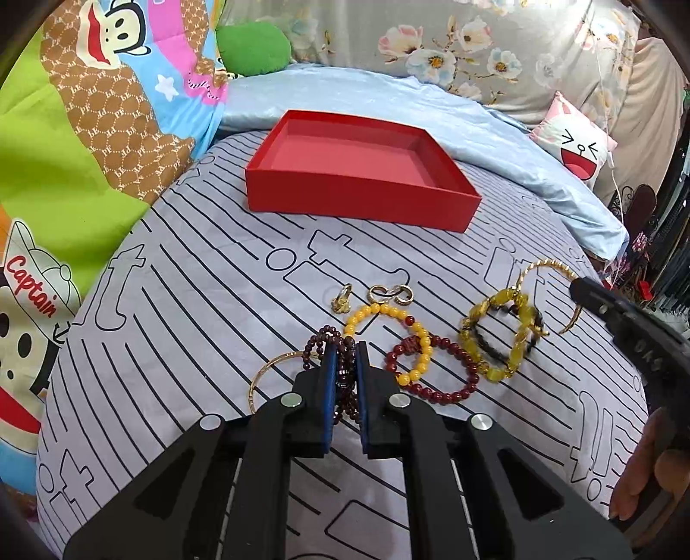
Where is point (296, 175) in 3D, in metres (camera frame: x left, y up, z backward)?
(0.045, 0.095, -0.226)

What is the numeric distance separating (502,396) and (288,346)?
0.165m

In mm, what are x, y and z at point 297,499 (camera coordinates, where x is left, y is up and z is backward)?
(26, -122, -109)

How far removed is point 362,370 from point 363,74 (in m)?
1.146

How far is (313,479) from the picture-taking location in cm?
11.8

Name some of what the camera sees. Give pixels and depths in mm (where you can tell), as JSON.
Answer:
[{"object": "red bead bracelet", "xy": [436, 370]}, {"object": "grey striped bedsheet", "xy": [207, 301], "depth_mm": 180}, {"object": "pale blue quilt", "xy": [495, 142], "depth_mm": 543}, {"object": "dark garnet bead bracelet", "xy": [346, 362]}]

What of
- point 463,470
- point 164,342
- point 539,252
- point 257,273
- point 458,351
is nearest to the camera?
point 463,470

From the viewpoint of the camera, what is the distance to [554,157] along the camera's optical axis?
777 mm

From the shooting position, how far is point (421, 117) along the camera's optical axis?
0.515 meters

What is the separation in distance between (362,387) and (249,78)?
97.5 centimetres

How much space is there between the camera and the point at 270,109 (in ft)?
1.296

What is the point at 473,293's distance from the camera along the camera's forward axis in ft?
0.742

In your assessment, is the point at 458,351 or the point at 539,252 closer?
the point at 458,351

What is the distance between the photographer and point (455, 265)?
24.6 cm

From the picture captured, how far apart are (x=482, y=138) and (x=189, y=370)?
72.3 cm

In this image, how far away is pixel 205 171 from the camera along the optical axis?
0.299m

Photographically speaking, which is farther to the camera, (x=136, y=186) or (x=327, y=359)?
(x=136, y=186)

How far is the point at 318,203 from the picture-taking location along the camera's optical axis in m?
0.252
